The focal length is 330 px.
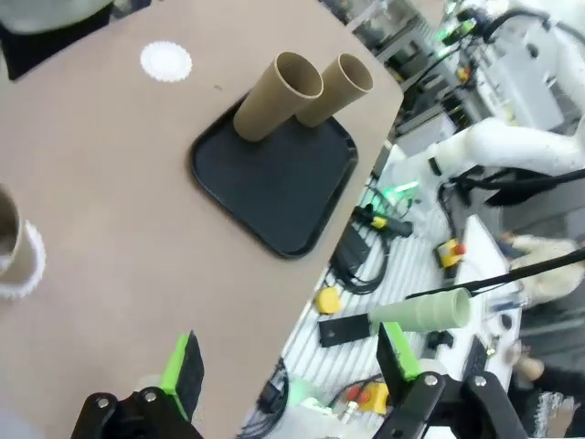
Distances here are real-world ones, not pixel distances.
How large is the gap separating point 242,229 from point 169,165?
0.149 m

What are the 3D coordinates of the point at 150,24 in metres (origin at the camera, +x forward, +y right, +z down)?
(0.511, -0.265, -0.374)

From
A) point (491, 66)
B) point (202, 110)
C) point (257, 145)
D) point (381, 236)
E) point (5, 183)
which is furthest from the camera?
point (491, 66)

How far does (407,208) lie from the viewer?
0.967m

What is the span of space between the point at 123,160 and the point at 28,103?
0.185 metres

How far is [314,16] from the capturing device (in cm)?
82.3

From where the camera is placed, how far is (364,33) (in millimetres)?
2346

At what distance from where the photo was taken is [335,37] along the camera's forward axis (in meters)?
0.845

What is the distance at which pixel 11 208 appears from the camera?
0.759ft

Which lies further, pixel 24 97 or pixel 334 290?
pixel 334 290

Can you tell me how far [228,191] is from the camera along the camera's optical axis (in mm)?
514

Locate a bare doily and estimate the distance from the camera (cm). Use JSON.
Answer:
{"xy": [166, 61], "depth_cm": 51.0}

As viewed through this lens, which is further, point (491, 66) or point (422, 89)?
point (422, 89)

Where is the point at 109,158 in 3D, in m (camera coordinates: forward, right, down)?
(0.418, -0.257, -0.090)

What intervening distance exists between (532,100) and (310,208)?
212.6 cm

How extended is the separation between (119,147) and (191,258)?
0.194 metres

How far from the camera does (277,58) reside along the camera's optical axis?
0.432m

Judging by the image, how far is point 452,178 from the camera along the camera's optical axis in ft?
2.990
